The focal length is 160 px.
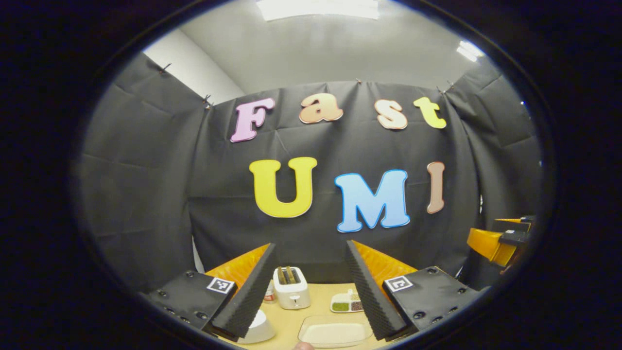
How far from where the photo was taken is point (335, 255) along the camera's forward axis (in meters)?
0.522

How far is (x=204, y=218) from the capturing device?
584mm

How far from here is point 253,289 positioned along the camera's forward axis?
0.221 ft

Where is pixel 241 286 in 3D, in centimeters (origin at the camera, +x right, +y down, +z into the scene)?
(-4.1, 7.3, 6.3)

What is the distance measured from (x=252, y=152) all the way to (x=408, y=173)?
25.44 inches

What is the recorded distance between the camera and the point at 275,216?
549 millimetres

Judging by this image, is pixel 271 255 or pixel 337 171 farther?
pixel 337 171

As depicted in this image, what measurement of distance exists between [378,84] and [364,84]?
0.274 ft

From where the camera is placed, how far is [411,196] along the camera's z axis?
20.32 inches

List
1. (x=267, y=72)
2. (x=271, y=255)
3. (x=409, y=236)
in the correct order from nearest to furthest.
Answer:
(x=271, y=255) → (x=409, y=236) → (x=267, y=72)

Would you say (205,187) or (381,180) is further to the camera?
(205,187)

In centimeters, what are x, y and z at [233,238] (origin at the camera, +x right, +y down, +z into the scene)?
(-33.7, 29.7, 56.4)

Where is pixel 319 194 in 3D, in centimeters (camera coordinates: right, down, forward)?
(3.3, 6.7, 55.9)

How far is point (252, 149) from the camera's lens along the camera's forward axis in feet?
2.018

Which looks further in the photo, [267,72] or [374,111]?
[267,72]

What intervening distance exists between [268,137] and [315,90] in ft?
1.123

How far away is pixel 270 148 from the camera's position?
609mm

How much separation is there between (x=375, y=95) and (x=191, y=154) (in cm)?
92.8

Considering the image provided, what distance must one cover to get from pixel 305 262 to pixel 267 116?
2.369ft

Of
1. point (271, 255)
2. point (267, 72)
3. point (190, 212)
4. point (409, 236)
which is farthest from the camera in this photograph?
point (267, 72)

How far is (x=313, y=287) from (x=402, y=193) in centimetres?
56.1

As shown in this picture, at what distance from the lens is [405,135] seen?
0.545 meters

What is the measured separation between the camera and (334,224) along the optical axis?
0.536 metres
